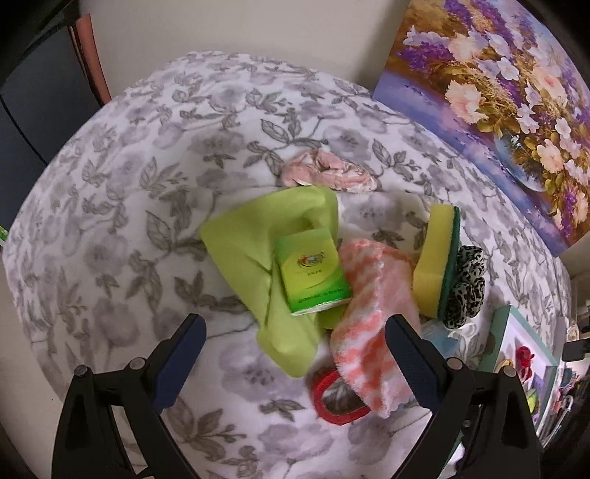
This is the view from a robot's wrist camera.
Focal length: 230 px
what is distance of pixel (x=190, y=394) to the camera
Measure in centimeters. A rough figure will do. Roughly 16 cm
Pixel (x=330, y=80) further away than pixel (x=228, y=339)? Yes
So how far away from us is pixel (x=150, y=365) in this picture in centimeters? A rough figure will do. Roughly 6 cm
